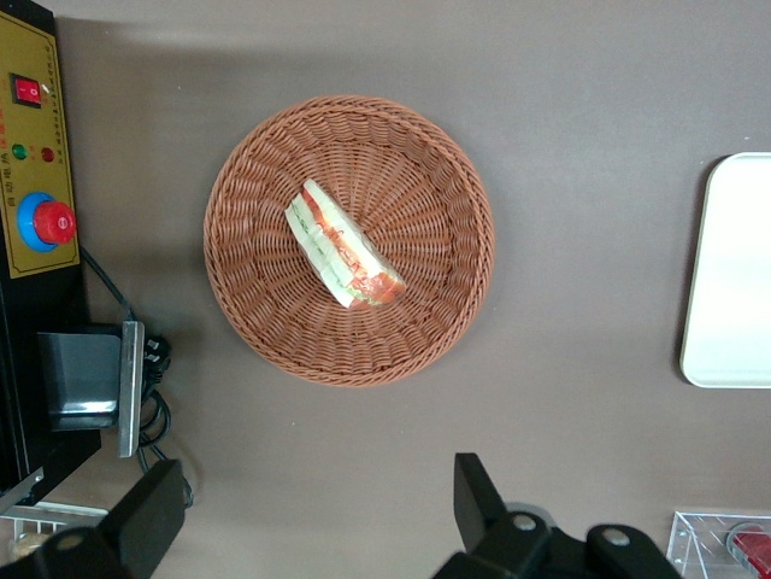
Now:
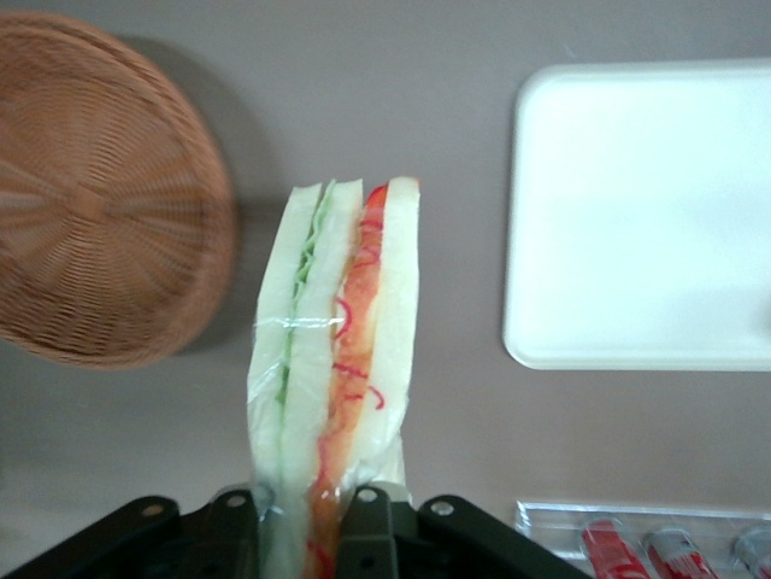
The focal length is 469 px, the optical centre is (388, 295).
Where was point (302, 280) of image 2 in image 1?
out of view
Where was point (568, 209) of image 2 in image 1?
[738, 259]
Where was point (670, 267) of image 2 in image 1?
out of view
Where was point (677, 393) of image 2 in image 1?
out of view
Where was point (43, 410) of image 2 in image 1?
[259, 426]
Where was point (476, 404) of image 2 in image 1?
[648, 421]
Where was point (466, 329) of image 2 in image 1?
[646, 356]
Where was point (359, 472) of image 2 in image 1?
moved
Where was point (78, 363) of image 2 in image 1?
[334, 380]
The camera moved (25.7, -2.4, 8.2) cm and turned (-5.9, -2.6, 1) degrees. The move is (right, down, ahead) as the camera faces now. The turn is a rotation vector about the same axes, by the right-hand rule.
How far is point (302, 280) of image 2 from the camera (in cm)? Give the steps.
Same point in image 1: out of view, so can't triangulate
Depth ≈ 14.9 cm
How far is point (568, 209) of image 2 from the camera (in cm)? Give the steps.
Same point in image 1: (738, 259)
Lens distortion: small
Corrected for the turn = (738, 259) rotated by (5.9, 2.6, -1) degrees = (777, 201)
Parallax in x = 777 - 568 = 209 px
Pixels from centre = 777 - 388 = 389 px
Depth = (focal length · move right - pixels from centre · move ahead) / parallax = (469 · 25.7 - 389 · 8.2) / 209 = (12053.3 - 3189.8) / 209 = 8863.5 / 209 = 42.4 cm
